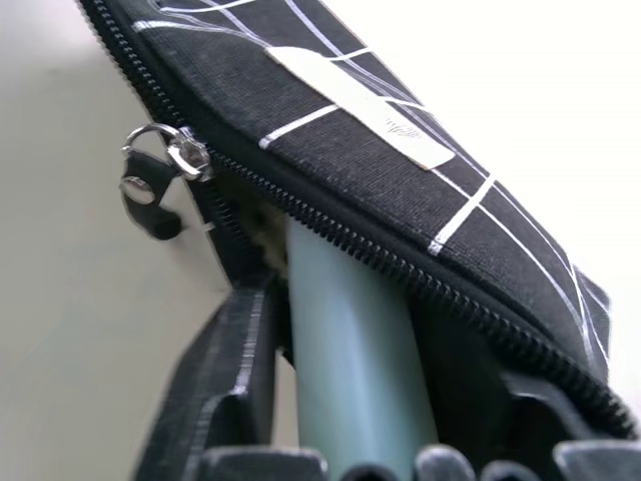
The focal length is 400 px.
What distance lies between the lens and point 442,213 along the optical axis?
0.238 feet

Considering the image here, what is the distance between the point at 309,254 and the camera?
0.268 feet

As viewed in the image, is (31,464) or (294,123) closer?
(294,123)

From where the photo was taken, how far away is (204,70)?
0.080 meters

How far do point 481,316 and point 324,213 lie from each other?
0.100 ft

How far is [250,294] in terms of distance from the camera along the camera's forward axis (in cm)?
7.8

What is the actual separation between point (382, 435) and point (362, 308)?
0.022m

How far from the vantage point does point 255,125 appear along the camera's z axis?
0.243 feet

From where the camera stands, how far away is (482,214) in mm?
79

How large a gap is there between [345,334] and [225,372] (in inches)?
0.90

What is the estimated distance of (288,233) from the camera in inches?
3.37

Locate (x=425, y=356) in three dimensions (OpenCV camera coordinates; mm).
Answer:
(22, 23, 77)

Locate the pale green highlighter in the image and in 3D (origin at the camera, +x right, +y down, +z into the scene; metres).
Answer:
[350,351], at (0.006, 0.020, 0.071)

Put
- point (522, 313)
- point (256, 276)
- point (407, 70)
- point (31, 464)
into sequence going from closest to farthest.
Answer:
point (522, 313) < point (256, 276) < point (31, 464) < point (407, 70)

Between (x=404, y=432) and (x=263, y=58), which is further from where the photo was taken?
(x=263, y=58)

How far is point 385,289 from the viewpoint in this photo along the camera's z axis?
7.8 centimetres

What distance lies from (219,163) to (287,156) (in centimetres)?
1.5

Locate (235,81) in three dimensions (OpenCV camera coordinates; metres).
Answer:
(-0.016, -0.033, 0.081)
